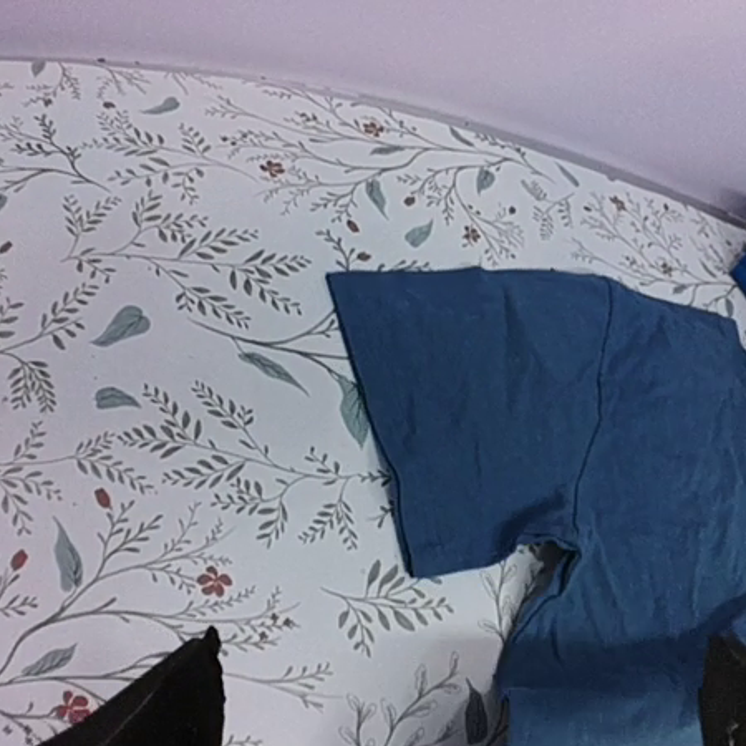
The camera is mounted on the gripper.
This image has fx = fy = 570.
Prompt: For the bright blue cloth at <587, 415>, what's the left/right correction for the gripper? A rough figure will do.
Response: right by 3 in

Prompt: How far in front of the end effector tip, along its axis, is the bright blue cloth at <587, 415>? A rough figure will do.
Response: around 10 in

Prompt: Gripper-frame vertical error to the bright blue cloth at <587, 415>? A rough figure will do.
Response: down by 3 in

